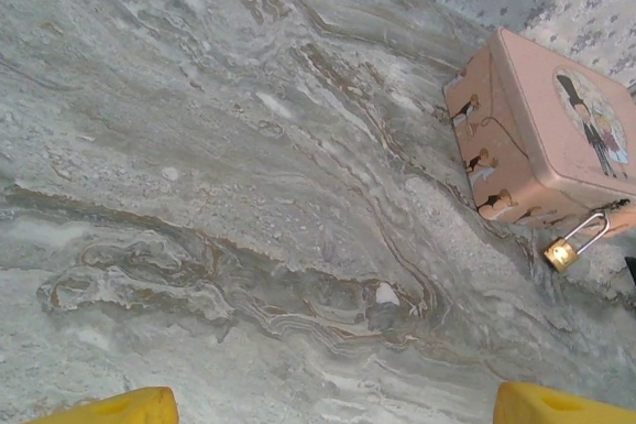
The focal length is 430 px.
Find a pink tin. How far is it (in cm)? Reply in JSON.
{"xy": [558, 147], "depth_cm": 38.5}
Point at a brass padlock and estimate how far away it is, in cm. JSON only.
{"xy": [560, 253], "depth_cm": 44.1}
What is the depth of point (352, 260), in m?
0.333
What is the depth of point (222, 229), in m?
0.290
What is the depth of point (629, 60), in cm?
74.2
